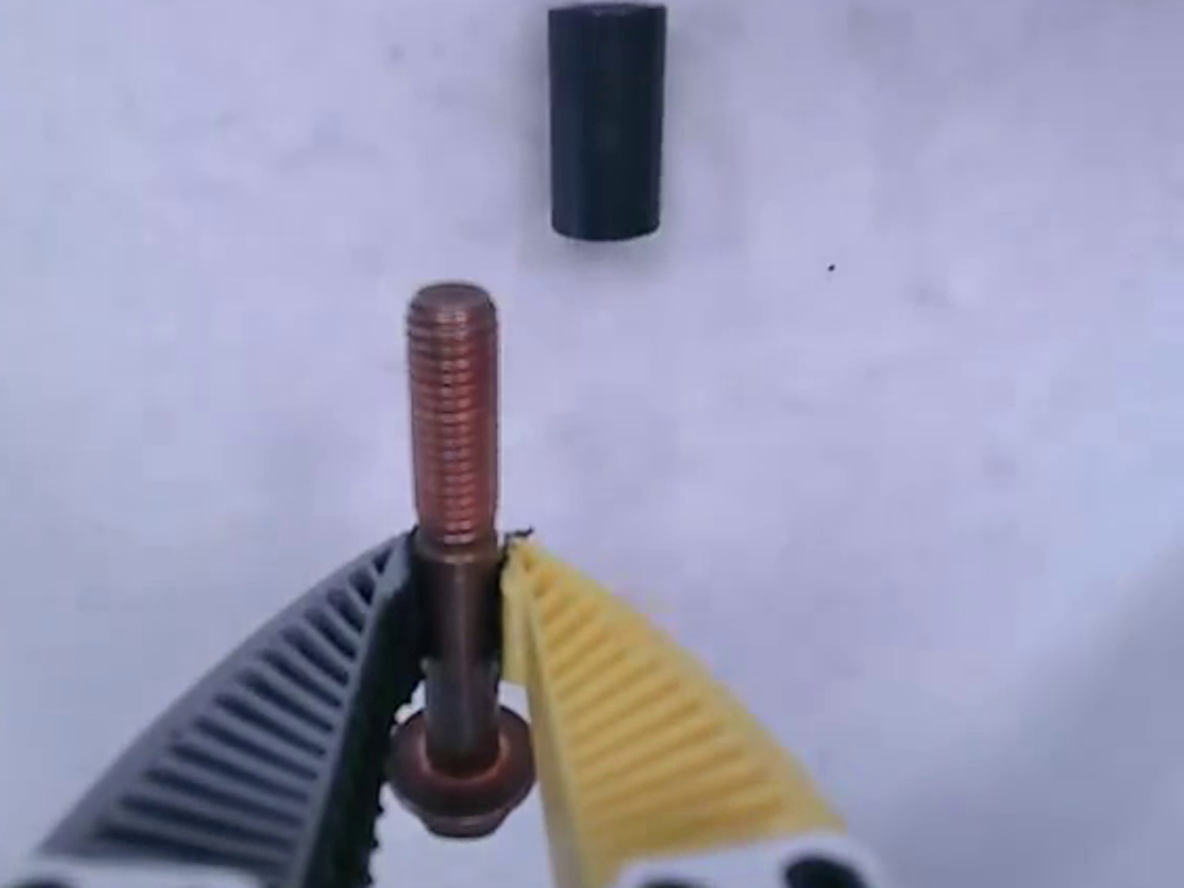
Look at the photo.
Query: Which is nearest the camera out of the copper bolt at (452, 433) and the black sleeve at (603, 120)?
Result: I'd say the copper bolt.
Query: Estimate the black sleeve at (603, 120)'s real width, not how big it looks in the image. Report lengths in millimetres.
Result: I'd put it at 18 mm.
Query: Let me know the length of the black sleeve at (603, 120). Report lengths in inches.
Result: My estimate is 1.4 in.
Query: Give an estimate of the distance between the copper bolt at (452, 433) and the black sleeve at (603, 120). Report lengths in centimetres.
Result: The distance is about 6.5 cm.
